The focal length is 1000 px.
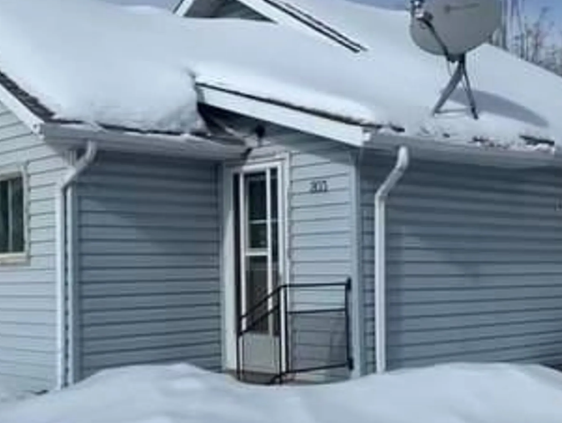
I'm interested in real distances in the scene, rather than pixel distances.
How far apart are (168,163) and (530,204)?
4271mm

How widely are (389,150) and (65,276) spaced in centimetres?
323

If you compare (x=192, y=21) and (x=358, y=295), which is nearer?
(x=358, y=295)

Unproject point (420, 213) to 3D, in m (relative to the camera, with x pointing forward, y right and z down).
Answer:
(10.05, 1.40, 0.03)

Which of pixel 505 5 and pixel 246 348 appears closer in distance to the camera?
pixel 246 348

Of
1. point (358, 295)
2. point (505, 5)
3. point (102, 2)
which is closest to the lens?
point (358, 295)

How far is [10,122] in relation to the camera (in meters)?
10.3

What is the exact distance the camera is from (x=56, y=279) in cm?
925

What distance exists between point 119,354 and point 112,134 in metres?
2.12

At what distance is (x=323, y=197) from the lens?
9.58 metres

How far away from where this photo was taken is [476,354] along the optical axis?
10658 mm

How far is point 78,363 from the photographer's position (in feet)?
30.0

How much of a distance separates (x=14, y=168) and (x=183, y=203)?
5.80 ft

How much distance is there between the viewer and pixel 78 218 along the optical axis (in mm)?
9214

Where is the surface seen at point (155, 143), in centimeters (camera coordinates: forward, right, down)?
(944, -119, -64)

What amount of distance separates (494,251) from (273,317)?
269cm

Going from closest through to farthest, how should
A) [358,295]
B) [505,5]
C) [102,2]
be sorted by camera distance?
[358,295]
[102,2]
[505,5]

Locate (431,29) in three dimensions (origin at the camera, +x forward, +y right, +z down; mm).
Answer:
(10714, 1593, -1919)

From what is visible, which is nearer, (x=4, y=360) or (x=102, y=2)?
(x=4, y=360)

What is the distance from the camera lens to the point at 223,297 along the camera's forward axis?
34.1ft

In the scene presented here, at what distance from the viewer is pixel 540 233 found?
38.1ft

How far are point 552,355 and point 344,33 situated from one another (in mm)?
5078

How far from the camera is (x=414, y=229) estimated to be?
995cm
